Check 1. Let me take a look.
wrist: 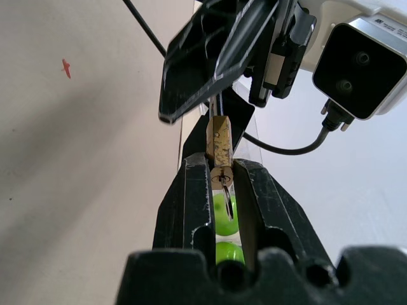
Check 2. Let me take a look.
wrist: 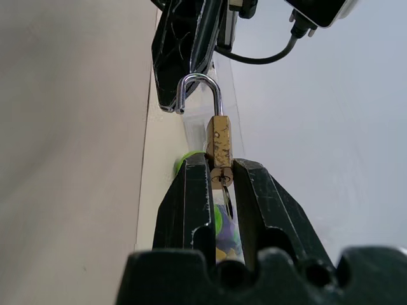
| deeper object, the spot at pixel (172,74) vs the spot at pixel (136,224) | The spot at pixel (136,224) |
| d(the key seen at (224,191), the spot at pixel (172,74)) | 55 millimeters |
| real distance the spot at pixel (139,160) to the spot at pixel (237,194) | 257 millimeters |
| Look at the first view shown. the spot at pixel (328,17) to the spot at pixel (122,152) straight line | 209 millimeters |
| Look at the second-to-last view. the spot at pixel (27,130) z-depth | 165 millimeters |
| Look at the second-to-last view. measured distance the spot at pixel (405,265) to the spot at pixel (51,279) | 193 millimeters |
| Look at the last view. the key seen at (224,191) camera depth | 109 millimeters |
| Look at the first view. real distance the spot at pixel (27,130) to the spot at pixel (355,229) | 632 millimeters |
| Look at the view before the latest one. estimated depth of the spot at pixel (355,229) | 553 millimeters |
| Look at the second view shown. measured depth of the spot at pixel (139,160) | 329 millimeters |
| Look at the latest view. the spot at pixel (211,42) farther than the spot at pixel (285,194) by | 44 millimeters |
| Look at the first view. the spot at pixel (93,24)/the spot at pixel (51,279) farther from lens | The spot at pixel (93,24) |
